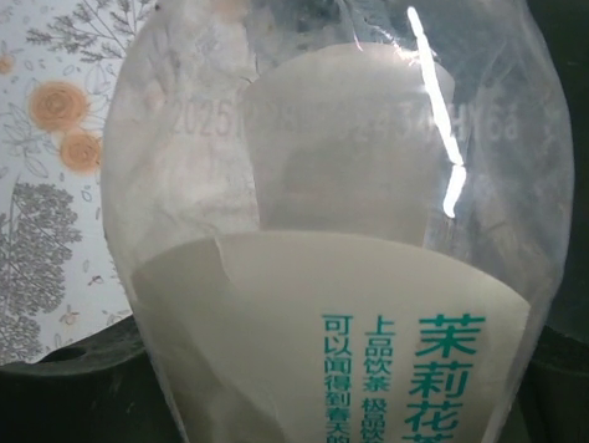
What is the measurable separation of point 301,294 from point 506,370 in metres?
0.03

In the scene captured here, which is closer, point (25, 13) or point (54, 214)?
point (54, 214)

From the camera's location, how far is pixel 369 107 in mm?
58

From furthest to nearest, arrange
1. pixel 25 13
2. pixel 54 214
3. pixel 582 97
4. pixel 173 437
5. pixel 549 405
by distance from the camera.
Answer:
pixel 582 97, pixel 25 13, pixel 54 214, pixel 173 437, pixel 549 405

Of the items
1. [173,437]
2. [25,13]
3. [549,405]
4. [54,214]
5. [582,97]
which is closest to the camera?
[549,405]

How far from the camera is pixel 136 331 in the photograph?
8.9 centimetres

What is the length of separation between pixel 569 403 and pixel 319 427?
0.110 feet

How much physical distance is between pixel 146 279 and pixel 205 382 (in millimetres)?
18

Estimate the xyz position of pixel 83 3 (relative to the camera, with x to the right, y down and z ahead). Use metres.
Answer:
(-0.167, -0.173, 0.389)

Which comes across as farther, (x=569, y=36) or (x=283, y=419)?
(x=569, y=36)

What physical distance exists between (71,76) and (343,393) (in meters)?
0.37

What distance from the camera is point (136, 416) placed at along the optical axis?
0.07 meters

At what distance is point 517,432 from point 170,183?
2.39 inches

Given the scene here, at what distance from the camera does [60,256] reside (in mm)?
335

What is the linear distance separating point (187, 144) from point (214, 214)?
0.01 meters

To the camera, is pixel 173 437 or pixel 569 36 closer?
pixel 173 437

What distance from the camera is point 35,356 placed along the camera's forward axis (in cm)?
31.7

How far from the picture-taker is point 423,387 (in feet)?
0.22

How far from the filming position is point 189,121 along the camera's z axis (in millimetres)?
64

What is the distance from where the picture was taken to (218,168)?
62mm

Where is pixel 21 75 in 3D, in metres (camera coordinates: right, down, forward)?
(-0.200, -0.108, 0.367)

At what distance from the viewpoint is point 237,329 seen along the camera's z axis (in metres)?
0.06

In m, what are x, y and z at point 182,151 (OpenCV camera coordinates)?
(-0.015, -0.009, 0.064)
